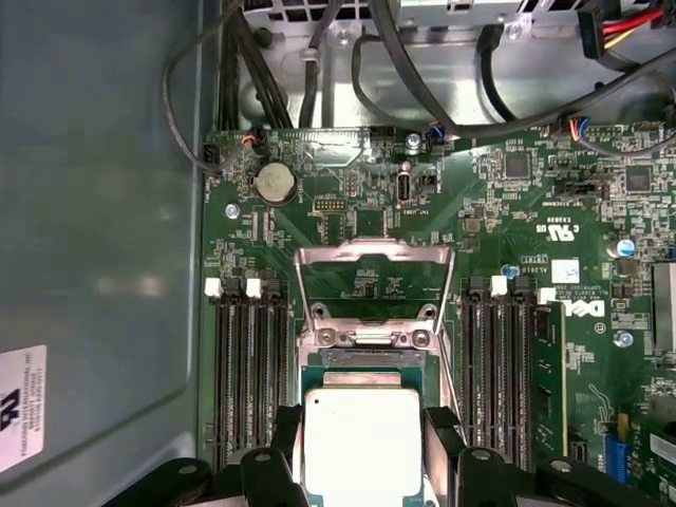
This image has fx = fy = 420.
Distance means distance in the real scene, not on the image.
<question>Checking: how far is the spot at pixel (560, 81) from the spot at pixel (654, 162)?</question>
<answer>0.063 metres</answer>
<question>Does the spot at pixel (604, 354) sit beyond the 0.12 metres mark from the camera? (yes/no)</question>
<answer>yes</answer>
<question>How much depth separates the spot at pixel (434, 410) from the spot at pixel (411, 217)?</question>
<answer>0.071 metres</answer>
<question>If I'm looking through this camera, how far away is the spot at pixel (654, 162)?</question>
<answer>0.204 metres</answer>
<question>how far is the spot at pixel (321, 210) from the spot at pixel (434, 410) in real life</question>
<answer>0.115 metres</answer>
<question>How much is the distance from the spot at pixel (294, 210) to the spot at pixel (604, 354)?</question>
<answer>0.169 metres</answer>
